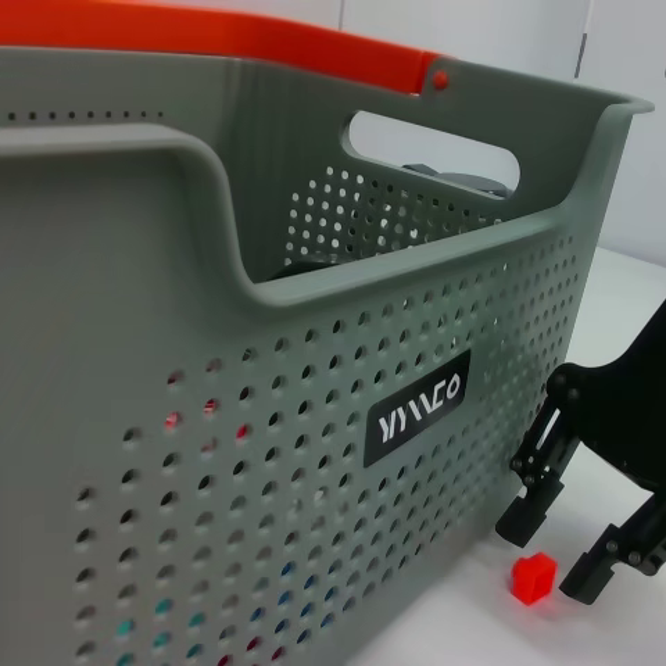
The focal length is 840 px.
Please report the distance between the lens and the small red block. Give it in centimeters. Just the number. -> 34.7
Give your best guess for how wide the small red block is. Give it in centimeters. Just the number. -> 1.8
